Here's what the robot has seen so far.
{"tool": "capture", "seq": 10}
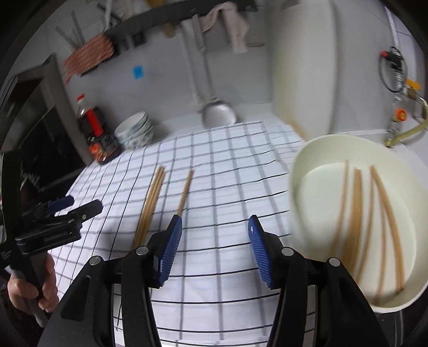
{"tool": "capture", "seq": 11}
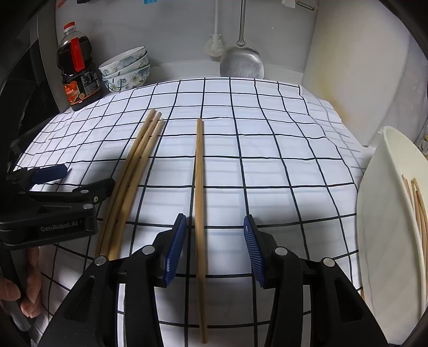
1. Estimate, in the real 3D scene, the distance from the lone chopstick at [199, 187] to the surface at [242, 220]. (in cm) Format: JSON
{"value_cm": 4.8}
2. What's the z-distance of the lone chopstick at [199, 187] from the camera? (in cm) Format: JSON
{"value_cm": 14.7}
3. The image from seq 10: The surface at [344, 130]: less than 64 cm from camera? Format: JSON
{"value": true}
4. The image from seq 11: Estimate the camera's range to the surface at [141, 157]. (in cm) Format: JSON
{"value_cm": 17.0}
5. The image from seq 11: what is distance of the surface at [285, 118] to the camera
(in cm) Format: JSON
{"value_cm": 22.7}
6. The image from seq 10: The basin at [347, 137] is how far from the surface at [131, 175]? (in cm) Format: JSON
{"value_cm": 49.1}
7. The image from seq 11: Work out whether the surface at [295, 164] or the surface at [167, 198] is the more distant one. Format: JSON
{"value": "surface at [295, 164]"}
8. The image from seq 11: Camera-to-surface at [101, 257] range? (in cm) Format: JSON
{"value_cm": 6.2}
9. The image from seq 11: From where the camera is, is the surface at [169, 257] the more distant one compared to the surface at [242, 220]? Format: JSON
{"value": false}
